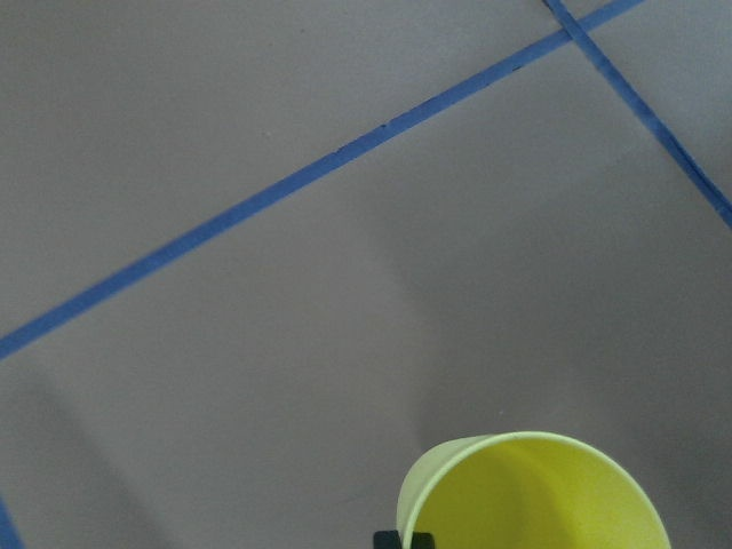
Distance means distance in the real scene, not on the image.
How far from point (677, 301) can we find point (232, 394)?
237 mm

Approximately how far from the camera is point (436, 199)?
29.2 centimetres

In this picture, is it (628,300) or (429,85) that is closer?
(628,300)

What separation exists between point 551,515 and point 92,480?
20.8cm

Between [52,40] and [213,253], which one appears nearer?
[213,253]

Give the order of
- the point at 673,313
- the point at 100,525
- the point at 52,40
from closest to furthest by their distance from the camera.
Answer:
the point at 100,525
the point at 673,313
the point at 52,40

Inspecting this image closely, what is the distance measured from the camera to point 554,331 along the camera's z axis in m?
0.277

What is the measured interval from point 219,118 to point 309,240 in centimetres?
8.9

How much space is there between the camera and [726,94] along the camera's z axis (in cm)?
31.6

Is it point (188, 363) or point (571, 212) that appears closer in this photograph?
point (188, 363)

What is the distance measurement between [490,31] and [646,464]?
256 millimetres

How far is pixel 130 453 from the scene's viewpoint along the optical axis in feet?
0.833

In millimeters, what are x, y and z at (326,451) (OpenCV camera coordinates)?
(-19, 84, 258)

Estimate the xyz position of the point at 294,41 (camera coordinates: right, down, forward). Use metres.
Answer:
(-0.042, -0.139, 0.313)

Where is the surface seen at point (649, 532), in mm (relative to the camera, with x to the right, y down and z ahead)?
(97, 87, 182)

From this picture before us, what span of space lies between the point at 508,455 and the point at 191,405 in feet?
0.494

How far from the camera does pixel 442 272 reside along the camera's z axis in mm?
282

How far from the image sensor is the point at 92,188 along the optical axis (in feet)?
0.937

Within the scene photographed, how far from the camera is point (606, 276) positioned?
0.936 ft

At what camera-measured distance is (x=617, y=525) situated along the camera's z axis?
19.4 cm

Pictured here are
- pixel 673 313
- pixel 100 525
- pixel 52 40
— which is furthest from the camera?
pixel 52 40

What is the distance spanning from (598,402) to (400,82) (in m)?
0.205

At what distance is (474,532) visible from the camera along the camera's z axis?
0.770 feet
